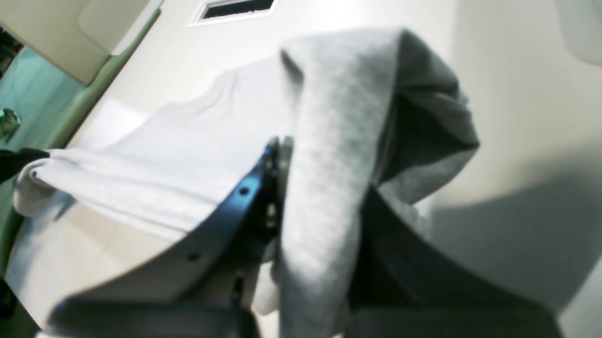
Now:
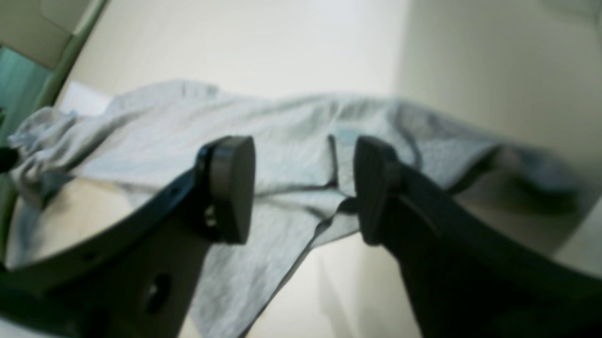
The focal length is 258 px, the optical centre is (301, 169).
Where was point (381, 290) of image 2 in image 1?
hidden
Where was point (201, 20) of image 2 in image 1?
[244, 47]
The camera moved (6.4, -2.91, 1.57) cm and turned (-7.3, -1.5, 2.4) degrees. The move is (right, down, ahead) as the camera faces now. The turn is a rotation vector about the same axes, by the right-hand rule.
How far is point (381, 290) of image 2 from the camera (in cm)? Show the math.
In image 1: hidden, so can't triangulate
Estimated depth ≈ 23.7 cm
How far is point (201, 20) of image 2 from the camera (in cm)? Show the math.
In image 1: (244, 47)
Lens distortion: small
Without the rotation = (244, 47) rotated by (7.3, 1.5, -2.4) degrees = (241, 7)
Disparity in x = 241 - 201 = 40 px
Pixels from centre = 241 - 301 = -60 px
Depth = (focal length * move right - pixels from centre * move ahead) / disparity = (258 * 6.4 - (-60) * 1.57) / 40 = (1651.2 - (-94.2)) / 40 = 1745.4 / 40 = 43.6 cm
